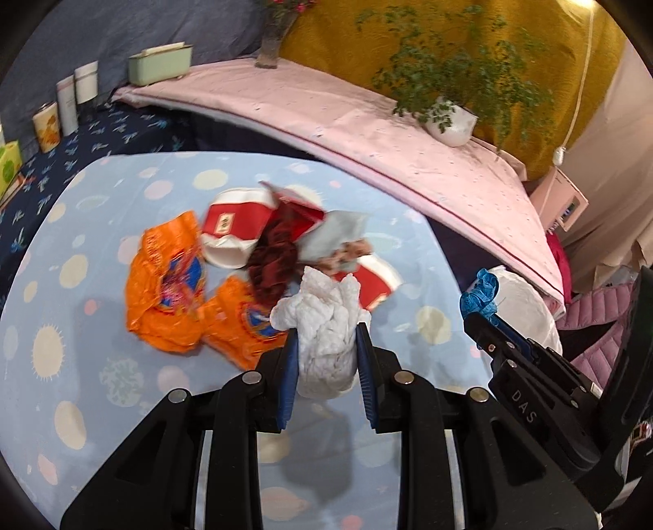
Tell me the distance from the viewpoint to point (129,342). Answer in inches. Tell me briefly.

Point (129,342) appears at a camera distance of 6.8 in.

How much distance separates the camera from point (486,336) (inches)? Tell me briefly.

From the lens, point (486,336) is about 5.6 in away.

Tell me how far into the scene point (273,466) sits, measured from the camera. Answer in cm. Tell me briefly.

Seen from the camera, point (273,466) lies at a depth of 15.0 cm.

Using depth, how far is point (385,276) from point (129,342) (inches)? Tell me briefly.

The distance from point (385,276) to point (129,342) is 10.6 in.

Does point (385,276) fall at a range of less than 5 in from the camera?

No.

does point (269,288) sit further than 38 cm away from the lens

No.

